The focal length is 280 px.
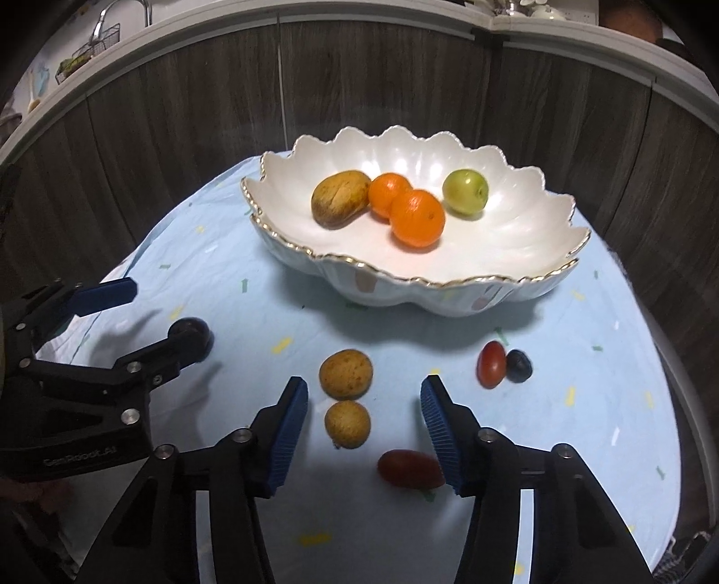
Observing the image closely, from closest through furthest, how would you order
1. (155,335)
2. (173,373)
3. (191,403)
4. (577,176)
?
(173,373), (191,403), (155,335), (577,176)

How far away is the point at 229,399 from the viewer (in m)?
0.14

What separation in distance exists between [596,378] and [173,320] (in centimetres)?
31.8

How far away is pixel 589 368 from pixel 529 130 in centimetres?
48.3

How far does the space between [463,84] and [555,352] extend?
586 mm

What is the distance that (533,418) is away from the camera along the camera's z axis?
132 mm

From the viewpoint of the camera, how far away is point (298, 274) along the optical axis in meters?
0.21

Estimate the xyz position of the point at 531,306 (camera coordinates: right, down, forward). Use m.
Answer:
(0.132, -0.003, 0.191)

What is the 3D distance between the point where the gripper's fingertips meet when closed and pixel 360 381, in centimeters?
0.6

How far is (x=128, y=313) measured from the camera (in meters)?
0.18

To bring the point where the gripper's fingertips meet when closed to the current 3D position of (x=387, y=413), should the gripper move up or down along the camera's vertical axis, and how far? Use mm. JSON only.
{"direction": "down", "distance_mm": 19}

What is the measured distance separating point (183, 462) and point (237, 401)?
7.9 centimetres

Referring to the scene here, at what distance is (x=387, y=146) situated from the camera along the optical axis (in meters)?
0.29

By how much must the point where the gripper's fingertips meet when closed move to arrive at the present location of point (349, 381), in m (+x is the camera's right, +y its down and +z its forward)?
(-0.008, -0.001, 0.004)

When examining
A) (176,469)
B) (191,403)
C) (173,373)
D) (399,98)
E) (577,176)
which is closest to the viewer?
(176,469)

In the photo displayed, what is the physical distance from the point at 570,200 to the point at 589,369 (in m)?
0.15

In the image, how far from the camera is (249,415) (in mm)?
136

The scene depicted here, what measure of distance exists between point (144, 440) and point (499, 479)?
0.11 m

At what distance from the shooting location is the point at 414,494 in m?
0.11

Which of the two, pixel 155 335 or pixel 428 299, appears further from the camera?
pixel 155 335

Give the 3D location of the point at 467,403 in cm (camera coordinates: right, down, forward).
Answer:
(5.8, 5.3, 14.2)

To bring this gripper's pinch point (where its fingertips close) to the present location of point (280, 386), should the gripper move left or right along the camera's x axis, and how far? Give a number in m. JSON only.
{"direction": "left", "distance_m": 0.048}

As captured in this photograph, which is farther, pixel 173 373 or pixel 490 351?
pixel 490 351

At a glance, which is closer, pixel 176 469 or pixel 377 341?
pixel 176 469

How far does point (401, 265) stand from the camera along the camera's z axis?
209 mm

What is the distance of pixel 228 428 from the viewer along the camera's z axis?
0.13m

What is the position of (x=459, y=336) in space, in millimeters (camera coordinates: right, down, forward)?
(63, 18, 173)
